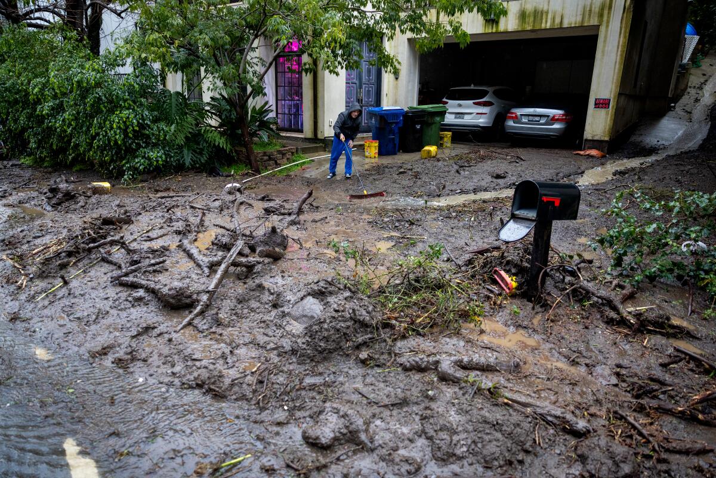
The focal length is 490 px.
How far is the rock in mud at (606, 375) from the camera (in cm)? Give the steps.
Endpoints: (592, 376), (616, 376)
Real size ≈ 17.1 cm
Size in the image = 616 − 592 = 24 px
Depth = focal length × real size ÷ size in the image = 490 × 17.1 ÷ 24 = 349.1 cm
